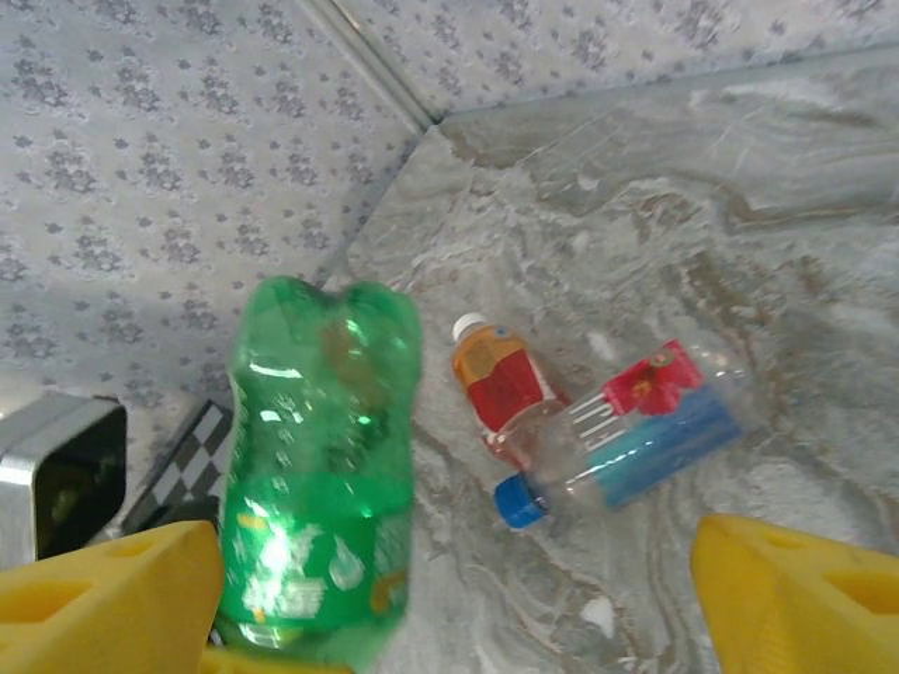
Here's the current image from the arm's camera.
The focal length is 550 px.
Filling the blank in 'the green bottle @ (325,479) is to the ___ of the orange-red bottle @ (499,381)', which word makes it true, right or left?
Left.
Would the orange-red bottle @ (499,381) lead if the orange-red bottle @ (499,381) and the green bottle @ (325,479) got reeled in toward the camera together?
No.
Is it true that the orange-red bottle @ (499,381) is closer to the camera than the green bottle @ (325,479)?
No.
